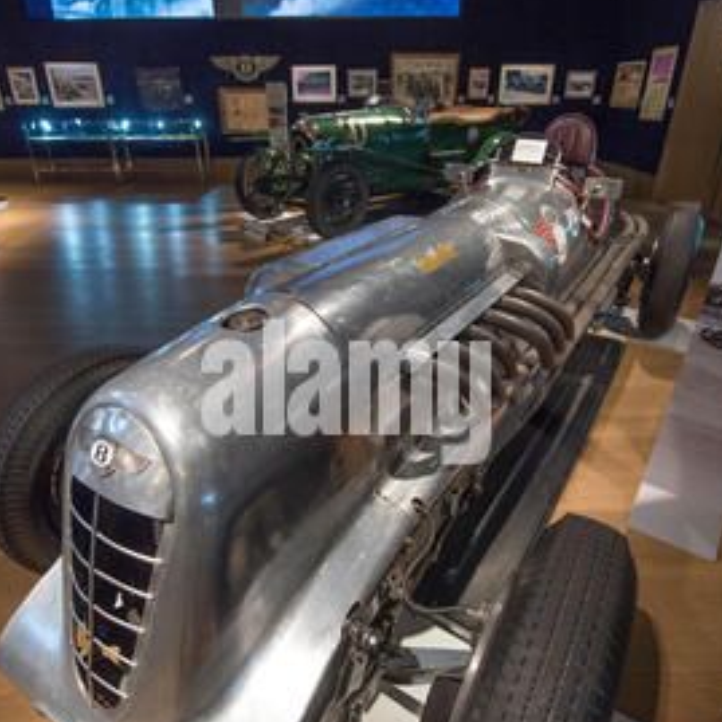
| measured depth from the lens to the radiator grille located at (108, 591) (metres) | 1.480 |
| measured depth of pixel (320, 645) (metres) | 1.506 |
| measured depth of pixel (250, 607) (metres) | 1.509 |
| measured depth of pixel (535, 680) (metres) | 1.332 |
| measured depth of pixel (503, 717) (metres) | 1.314 |
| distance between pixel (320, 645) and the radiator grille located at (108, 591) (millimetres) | 467 |
